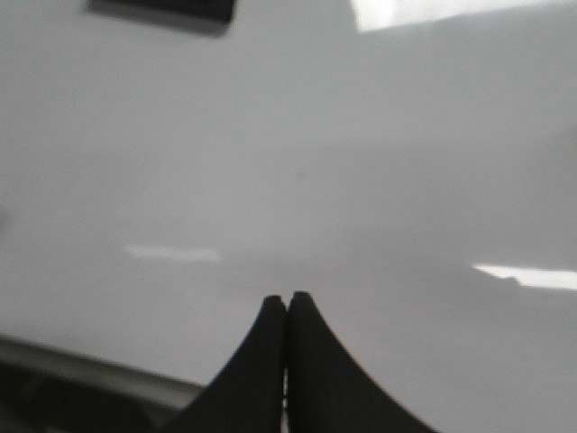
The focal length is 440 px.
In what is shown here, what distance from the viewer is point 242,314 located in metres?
0.285

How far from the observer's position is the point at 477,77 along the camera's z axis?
0.248 m

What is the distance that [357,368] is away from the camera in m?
0.080

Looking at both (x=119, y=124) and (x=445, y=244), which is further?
(x=119, y=124)

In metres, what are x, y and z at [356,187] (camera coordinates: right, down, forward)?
(0.039, -0.012, 0.265)

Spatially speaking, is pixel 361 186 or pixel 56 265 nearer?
pixel 361 186

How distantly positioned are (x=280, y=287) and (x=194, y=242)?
2.70 inches

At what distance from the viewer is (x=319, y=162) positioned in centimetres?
27.4

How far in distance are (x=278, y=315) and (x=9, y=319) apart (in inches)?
13.62

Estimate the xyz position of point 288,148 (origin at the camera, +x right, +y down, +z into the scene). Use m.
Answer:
(-0.002, -0.037, 0.281)

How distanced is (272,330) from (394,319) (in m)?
0.178

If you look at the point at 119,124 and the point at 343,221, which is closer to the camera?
the point at 343,221

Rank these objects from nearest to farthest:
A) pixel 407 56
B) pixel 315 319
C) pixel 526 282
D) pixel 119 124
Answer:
pixel 315 319
pixel 526 282
pixel 407 56
pixel 119 124

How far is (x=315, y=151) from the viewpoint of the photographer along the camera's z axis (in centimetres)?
27.5

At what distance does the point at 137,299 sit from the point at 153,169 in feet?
0.307

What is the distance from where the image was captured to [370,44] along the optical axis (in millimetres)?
269

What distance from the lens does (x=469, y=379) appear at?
24.0 centimetres

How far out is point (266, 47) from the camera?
0.957 ft

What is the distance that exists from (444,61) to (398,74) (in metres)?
0.026

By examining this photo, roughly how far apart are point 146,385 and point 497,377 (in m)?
0.219

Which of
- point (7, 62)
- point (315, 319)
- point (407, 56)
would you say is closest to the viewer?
point (315, 319)

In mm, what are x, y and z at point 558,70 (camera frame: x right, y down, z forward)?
(141, -72, 235)

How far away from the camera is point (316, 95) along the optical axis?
0.277m
